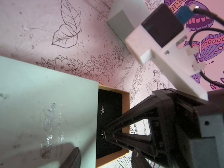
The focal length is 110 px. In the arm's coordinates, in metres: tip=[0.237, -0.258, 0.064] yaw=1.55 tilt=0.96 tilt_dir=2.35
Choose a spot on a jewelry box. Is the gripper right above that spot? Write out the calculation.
Jewelry box: pixel (28, 119)
Where the gripper would land: (92, 148)
Gap right in the image ≈ -0.057 m
Gap up in the image ≈ 0.030 m
Image right, in the arm's axes = (cos(yaw), sin(yaw)) = (cos(1.55), sin(1.55)) = (0.021, 1.000)
Image up, in the arm's axes = (-sin(yaw), cos(yaw)) = (-1.000, 0.021)
Move = gap right * image right + gap up * image up = -0.057 * (0.021, 1.000) + 0.030 * (-1.000, 0.021) = (-0.031, -0.056) m
Target = tip + move = (0.237, -0.258) + (-0.031, -0.056) = (0.206, -0.314) m
Distance to move = sqrt((-0.031)^2 + (-0.056)^2) = 0.064 m
Lined up (within 0.02 m)? 0.064 >= 0.02, so no
